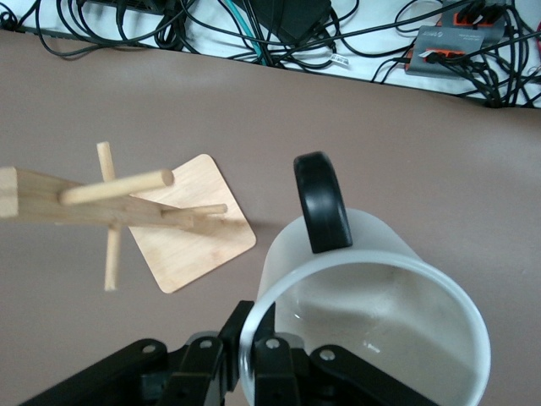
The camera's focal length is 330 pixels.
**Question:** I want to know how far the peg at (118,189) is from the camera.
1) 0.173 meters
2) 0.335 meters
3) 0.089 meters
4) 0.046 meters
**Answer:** 1

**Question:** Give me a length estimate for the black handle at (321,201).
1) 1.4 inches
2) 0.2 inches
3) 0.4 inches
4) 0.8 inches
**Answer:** 1

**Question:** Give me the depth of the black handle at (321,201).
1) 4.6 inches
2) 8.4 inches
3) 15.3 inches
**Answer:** 1

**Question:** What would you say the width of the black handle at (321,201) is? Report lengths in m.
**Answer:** 0.015 meters

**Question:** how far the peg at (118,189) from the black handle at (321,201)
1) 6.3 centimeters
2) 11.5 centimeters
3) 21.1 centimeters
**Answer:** 2

